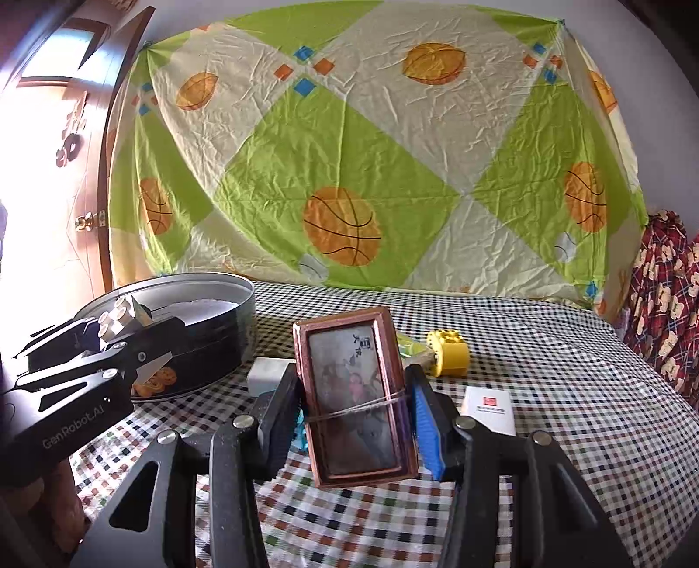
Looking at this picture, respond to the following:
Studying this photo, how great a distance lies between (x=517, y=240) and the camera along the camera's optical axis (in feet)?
1.52

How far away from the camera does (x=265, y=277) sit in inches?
23.53

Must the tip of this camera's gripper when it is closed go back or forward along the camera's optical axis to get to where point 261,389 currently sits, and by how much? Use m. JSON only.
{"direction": "forward", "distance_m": 0.069}

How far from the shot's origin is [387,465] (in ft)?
0.29

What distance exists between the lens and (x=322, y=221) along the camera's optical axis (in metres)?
0.52

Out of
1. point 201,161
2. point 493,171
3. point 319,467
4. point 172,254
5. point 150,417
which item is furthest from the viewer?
point 172,254

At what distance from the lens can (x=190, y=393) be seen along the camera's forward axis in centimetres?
21.5

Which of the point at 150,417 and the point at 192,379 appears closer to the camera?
the point at 150,417

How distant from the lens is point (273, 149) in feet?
1.54

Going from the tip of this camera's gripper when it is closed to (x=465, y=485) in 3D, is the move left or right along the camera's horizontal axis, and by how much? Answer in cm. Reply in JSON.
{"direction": "right", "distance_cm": 2.6}

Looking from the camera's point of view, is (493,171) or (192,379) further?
(493,171)

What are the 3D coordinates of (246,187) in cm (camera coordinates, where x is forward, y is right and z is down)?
(50.7, -22.8, -24.3)

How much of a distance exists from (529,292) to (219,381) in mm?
575

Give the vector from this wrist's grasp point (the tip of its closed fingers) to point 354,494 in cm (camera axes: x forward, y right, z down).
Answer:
(0.7, 0.0, 8.5)

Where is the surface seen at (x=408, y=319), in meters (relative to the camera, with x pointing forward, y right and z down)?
(0.421, 0.089, 0.030)

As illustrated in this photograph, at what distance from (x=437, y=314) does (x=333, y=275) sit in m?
0.24

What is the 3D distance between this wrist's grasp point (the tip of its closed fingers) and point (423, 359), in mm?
160

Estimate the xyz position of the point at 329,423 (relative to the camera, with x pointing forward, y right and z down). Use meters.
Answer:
(0.097, -0.009, 0.048)

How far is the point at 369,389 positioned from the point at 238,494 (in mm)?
64

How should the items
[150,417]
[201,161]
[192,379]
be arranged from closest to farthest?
1. [150,417]
2. [192,379]
3. [201,161]

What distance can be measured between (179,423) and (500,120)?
677 millimetres

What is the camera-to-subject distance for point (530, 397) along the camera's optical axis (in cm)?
22.1

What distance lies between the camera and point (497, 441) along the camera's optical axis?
68 mm

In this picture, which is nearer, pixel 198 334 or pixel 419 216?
pixel 198 334

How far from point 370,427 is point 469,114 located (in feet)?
1.84

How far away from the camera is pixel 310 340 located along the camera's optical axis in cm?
10.9

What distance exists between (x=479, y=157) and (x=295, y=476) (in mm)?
558
